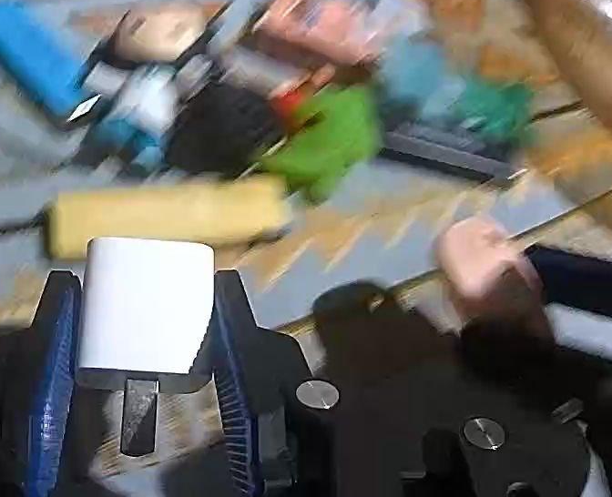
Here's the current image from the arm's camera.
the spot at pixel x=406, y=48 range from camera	24.6 cm
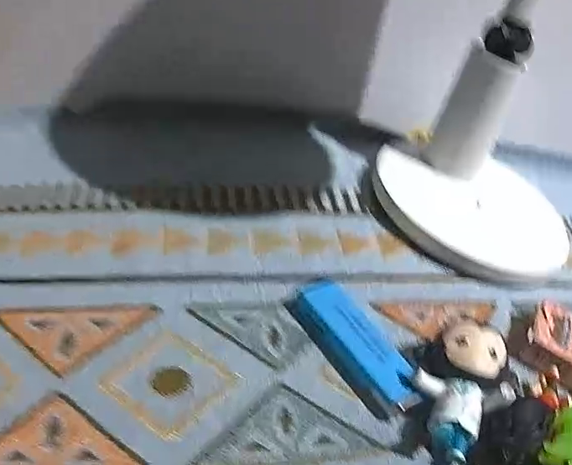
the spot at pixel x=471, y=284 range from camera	30.8 cm
